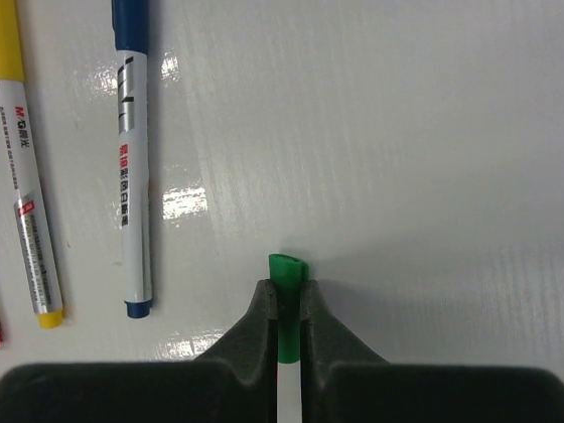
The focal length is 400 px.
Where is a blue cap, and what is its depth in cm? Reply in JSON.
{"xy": [129, 42], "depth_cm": 13.4}
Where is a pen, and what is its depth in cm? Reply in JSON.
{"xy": [131, 81], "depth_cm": 13.7}
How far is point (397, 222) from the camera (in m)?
0.14
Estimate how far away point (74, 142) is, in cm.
15.5
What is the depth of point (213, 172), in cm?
14.7
